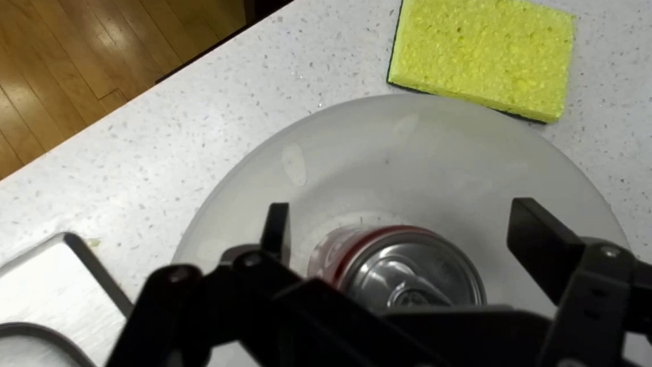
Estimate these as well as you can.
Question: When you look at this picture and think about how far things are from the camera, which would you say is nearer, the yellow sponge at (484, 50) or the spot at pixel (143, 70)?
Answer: The yellow sponge at (484, 50)

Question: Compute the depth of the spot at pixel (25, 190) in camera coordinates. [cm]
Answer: ~22.3 centimeters

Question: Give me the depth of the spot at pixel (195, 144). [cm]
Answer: ~24.3 centimeters

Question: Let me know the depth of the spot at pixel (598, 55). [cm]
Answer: ~29.3 centimeters

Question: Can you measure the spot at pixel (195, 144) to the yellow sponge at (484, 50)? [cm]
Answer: ~18.7 centimeters

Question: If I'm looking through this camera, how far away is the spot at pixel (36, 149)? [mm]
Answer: ~1026 millimeters

